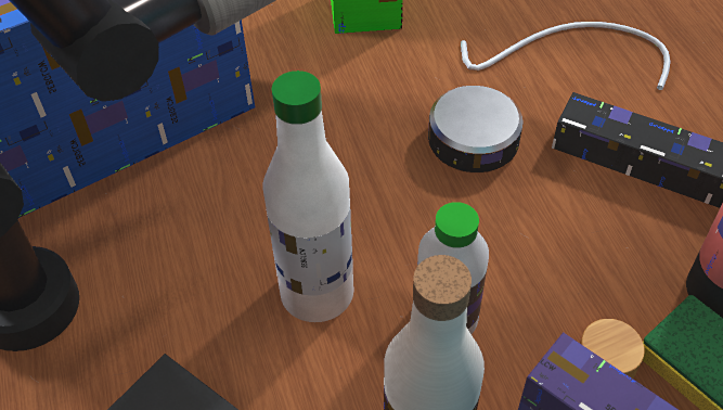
Q: Find the real distance, not the image one, between the bottle seen at (308, 205) and the sponge seen at (714, 366). Reply in plain English.
A: The bottle seen at (308, 205) and the sponge seen at (714, 366) are 324 mm apart.
Q: How far does the sponge seen at (714, 366) lie from the point of view of this shot? Reply in plain English.
A: The sponge seen at (714, 366) lies at roughly 646 mm from the camera.
Q: Range to the bottle seen at (308, 205)? Reply in plain English.
A: The distance from the camera to the bottle seen at (308, 205) is 593 mm.
Q: Work out how far point (86, 128) is from the camera's viewpoint. Reply in plain English.
A: From where the picture was taken, point (86, 128) is about 751 mm away.
